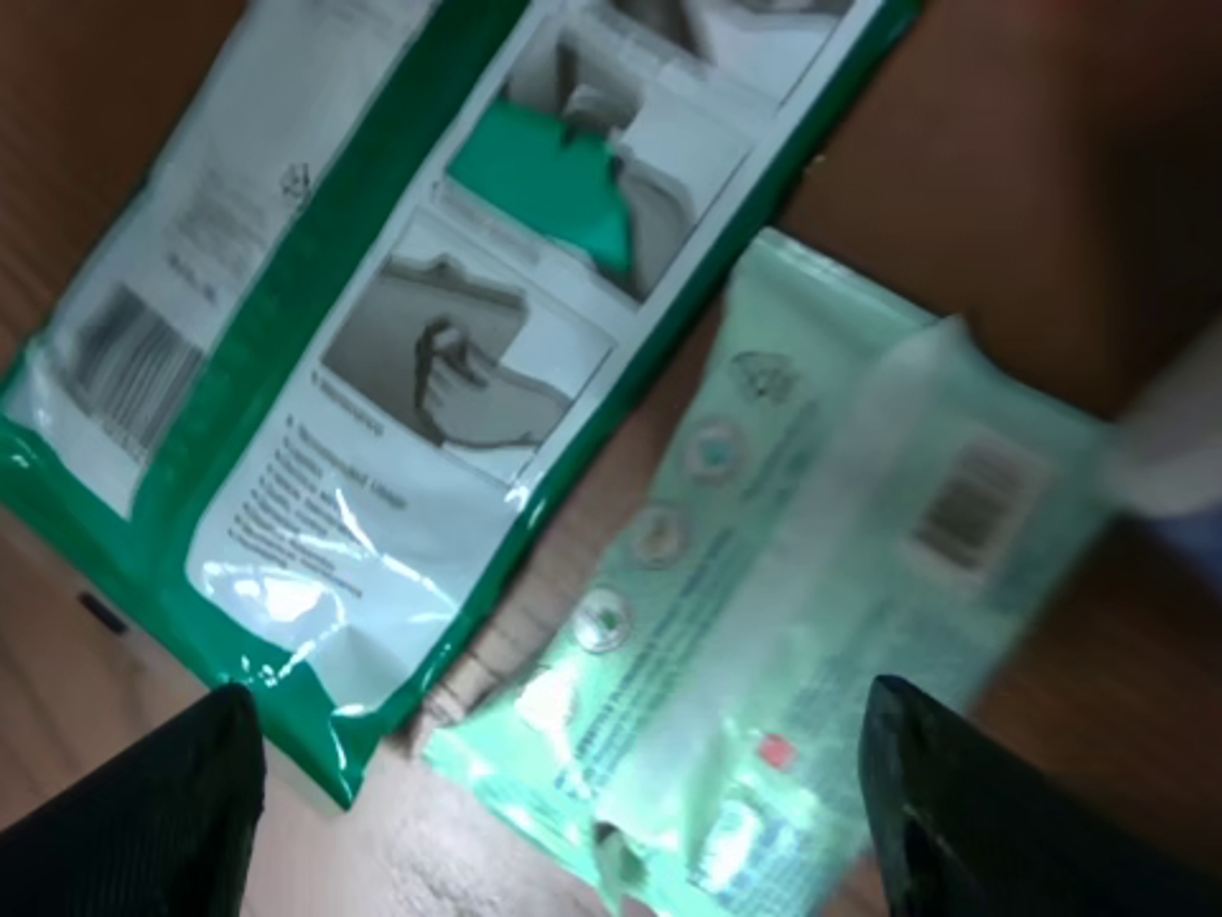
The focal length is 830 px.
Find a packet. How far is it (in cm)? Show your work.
Position in the image: (869, 520)
Edge pixels: (572, 870), (964, 334)
Apparent size = √((964 - 572)² + (870 - 334)²) = 664 px
Actual size ≈ 13.0 cm
Depth = focal length · actual size / apparent size = 830 · 13.0 / 664 = 16.2 cm
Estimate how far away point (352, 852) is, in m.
0.19
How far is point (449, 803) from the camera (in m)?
0.19
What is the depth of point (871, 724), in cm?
9.2
